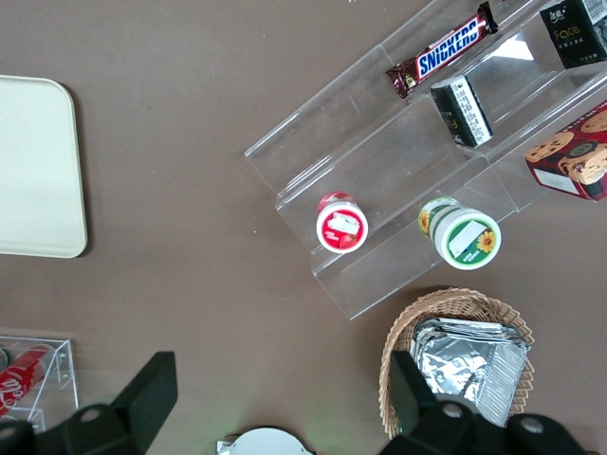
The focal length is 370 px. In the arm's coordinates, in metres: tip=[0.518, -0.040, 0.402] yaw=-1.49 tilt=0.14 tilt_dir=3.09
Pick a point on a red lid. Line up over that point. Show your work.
Red lid: pixel (340, 223)
Spot straight below the gripper: (305, 201)
Gap right in the image ≈ 0.040 m
Gap up in the image ≈ -0.005 m
Image right, in the arm's axes = (cos(yaw), sin(yaw)) = (cos(-1.49), sin(-1.49)) = (0.081, -0.997)
Image up, in the arm's axes = (-sin(yaw), cos(yaw)) = (0.997, 0.081)
Move = gap right · image right + gap up · image up = 0.040 · (0.081, -0.997) + (-0.005) · (0.997, 0.081) = (-0.002, -0.040) m
Target = tip + move = (0.518, -0.040) + (-0.002, -0.040) = (0.516, -0.080) m
Distance to move = √((-0.002)² + (-0.040)²) = 0.040 m
Lined up before moving (within 0.02 m)? 0.040 ≥ 0.02, so no
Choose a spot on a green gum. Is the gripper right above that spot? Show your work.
Green gum: pixel (462, 233)
Spot straight below the gripper: (305, 201)
Gap right in the image ≈ 0.144 m
Gap up in the image ≈ -0.001 m
Image right, in the arm's axes = (cos(yaw), sin(yaw)) = (cos(-1.49), sin(-1.49)) = (0.081, -0.997)
Image up, in the arm's axes = (-sin(yaw), cos(yaw)) = (0.997, 0.081)
Move = gap right · image right + gap up · image up = 0.144 · (0.081, -0.997) + (-0.001) · (0.997, 0.081) = (0.011, -0.144) m
Target = tip + move = (0.518, -0.040) + (0.011, -0.144) = (0.529, -0.184) m
Distance to move = √(0.011² + (-0.144)²) = 0.144 m
Lined up (within 0.02 m)? 0.144 ≥ 0.02, so no
